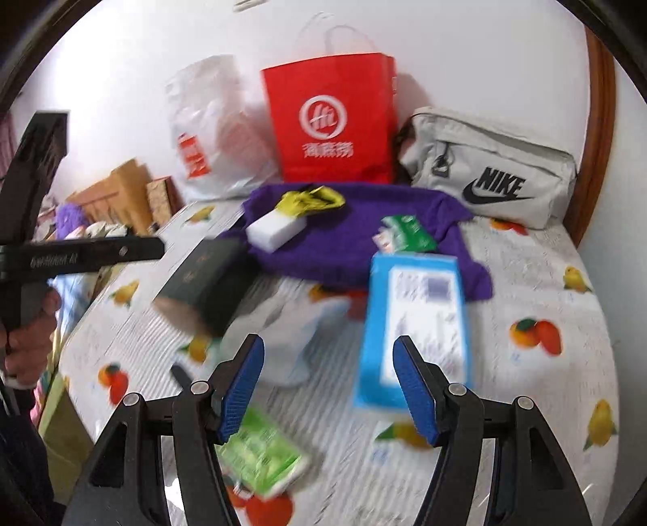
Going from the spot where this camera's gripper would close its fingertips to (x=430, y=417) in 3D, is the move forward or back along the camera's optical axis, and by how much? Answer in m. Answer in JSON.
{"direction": "back", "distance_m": 0.062}

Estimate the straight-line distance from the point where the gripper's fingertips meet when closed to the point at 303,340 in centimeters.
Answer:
10.0

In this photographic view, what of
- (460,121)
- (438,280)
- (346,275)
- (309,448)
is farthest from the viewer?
(460,121)

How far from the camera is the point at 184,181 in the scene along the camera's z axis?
502 mm

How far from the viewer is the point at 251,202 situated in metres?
0.416

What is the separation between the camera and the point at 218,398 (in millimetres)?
69

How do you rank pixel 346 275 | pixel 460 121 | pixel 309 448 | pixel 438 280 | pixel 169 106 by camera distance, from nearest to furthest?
pixel 309 448 → pixel 438 280 → pixel 346 275 → pixel 460 121 → pixel 169 106

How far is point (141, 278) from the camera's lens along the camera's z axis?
14.36 inches

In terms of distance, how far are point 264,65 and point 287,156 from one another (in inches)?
10.28

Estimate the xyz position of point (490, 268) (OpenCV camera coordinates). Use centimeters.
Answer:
(22.7, -1.0, 29.7)

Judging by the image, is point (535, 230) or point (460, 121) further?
point (535, 230)

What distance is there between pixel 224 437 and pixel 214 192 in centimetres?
54.2

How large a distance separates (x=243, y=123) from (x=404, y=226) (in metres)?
0.382

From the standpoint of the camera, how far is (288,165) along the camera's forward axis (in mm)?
483

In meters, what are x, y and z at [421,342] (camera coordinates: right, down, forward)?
(0.071, 0.052, 0.178)

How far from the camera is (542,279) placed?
268mm

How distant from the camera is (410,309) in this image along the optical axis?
0.200 meters

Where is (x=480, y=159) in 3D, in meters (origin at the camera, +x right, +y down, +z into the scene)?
(0.249, -0.191, 0.322)

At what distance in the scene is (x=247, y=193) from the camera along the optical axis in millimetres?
498

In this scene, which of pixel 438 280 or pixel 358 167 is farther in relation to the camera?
pixel 358 167

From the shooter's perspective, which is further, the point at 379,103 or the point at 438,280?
the point at 379,103

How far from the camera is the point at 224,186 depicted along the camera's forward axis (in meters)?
0.477

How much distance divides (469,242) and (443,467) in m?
0.364

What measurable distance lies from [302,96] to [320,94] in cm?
3.3

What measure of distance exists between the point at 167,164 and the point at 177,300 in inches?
30.22

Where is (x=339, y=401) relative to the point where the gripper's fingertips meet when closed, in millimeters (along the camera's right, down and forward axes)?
(9, 79, 77)

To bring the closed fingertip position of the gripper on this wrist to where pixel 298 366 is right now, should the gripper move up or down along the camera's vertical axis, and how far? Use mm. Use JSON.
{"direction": "down", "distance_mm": 50}
